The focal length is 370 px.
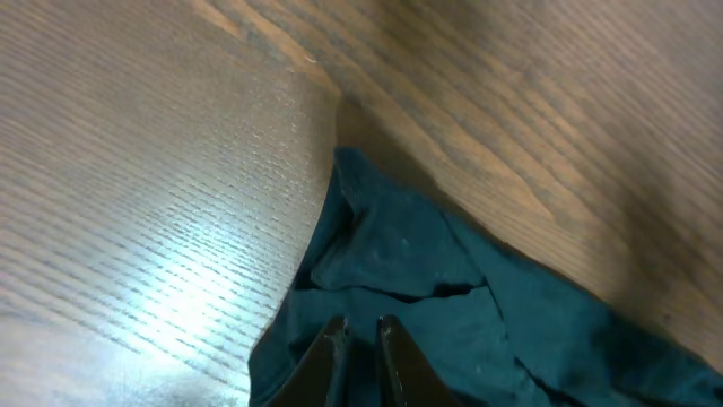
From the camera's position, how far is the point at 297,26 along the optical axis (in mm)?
197

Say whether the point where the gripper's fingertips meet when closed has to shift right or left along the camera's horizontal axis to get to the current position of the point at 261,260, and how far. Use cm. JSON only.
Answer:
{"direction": "left", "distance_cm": 5.8}

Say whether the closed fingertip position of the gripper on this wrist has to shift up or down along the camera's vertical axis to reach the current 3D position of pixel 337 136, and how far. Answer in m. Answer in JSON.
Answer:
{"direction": "up", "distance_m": 0.072}

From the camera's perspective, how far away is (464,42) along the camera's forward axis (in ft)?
0.71

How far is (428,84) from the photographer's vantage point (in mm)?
215

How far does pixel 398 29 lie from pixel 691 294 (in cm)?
29.2

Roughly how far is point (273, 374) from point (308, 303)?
1.82 inches

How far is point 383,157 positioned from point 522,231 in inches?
4.14

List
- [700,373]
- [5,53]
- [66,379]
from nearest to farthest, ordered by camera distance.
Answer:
[5,53], [66,379], [700,373]

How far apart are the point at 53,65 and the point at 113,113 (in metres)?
0.03

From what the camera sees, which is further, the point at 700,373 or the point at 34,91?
the point at 700,373

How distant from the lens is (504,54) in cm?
22.2

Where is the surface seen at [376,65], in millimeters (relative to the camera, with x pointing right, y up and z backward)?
(7, 79, -208)

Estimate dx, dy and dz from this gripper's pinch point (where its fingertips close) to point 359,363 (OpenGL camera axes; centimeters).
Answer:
(-0.2, -5.9, -11.8)

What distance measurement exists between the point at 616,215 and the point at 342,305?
0.20m

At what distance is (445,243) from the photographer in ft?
0.73

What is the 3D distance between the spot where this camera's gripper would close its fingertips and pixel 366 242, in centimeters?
11.4

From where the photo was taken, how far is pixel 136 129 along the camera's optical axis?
188 mm

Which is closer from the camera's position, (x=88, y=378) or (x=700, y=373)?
(x=88, y=378)

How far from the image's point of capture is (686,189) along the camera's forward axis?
26.2 centimetres

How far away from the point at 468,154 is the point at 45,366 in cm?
26.4

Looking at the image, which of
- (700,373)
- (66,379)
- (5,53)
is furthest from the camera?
(700,373)

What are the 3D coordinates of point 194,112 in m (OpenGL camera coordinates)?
(-0.090, 0.049, -0.193)

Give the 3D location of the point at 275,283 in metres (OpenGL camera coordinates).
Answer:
(-0.052, -0.046, -0.213)

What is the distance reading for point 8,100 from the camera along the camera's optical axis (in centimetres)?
17.6

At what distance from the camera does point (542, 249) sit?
24.5 cm
